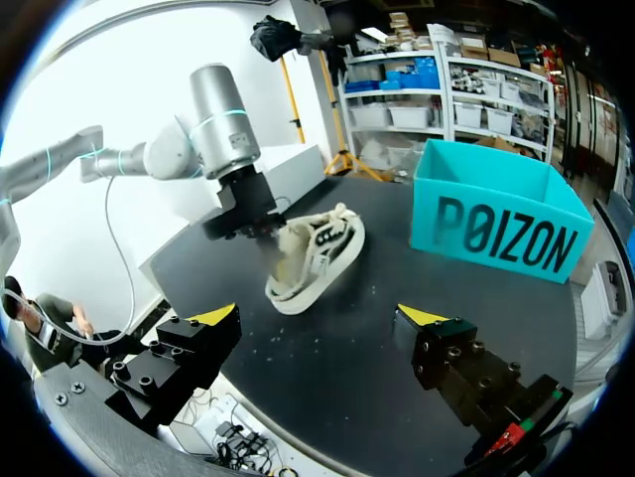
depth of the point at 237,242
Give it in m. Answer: Approximately 0.557 m.
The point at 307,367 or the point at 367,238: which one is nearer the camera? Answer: The point at 307,367.
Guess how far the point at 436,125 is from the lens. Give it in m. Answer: Approximately 1.698 m.
